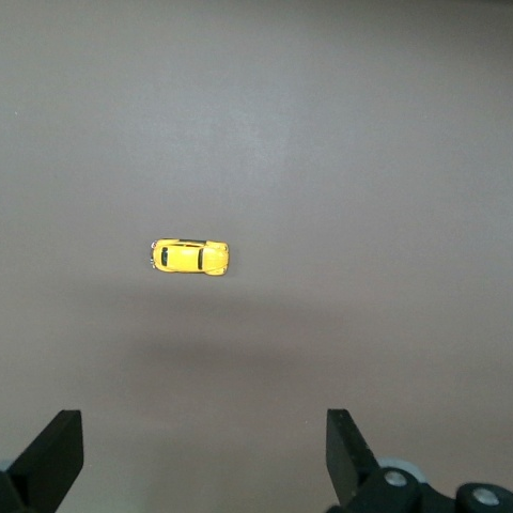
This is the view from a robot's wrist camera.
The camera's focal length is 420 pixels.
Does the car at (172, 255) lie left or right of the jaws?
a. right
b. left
b.
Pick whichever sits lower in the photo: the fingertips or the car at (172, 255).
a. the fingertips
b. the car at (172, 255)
a.
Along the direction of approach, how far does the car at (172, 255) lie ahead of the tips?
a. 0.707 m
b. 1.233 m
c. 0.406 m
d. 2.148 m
c.
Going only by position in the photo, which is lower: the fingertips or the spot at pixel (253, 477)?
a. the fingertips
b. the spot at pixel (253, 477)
b.
